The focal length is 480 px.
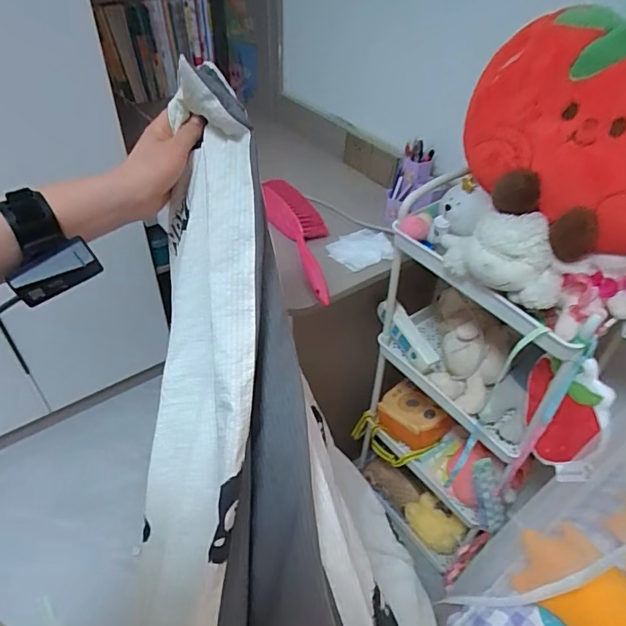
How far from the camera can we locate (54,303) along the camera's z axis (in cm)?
130.4

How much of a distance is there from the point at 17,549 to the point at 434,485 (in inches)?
42.74

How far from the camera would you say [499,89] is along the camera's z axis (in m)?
0.763

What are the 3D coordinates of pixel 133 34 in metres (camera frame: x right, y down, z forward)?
(-0.352, -0.546, 0.950)

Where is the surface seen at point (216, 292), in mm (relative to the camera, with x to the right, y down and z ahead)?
(-86, -18, 436)

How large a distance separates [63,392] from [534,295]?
1307 millimetres

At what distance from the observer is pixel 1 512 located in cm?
129.9

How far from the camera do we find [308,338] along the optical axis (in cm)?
115.6

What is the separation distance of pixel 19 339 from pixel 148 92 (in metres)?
0.746

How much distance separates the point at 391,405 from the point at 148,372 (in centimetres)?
84.9

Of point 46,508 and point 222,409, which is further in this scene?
point 46,508

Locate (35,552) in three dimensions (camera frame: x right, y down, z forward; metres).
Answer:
(-0.728, 0.628, 1.272)

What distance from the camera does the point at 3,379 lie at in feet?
4.404

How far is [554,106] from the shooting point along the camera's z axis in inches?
26.75

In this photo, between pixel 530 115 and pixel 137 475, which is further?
pixel 137 475

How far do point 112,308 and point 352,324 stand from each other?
0.692 meters

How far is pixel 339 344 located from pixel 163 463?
2.226 feet

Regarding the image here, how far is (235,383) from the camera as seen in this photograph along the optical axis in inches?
16.76

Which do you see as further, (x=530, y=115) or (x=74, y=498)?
(x=74, y=498)

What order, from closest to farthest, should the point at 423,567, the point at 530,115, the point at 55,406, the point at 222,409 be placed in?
the point at 222,409 → the point at 530,115 → the point at 423,567 → the point at 55,406

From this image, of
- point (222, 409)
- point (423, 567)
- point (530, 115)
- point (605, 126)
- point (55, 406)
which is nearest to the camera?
point (222, 409)

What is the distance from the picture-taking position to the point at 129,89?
43.24 inches

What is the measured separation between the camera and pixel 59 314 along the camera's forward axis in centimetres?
132.6
